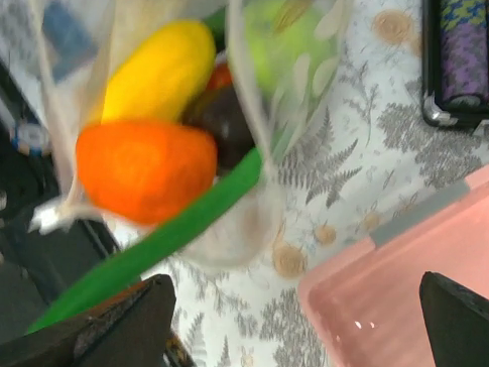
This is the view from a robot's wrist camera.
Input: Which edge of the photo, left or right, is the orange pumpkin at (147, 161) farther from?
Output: right
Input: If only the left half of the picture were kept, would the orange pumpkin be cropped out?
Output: no
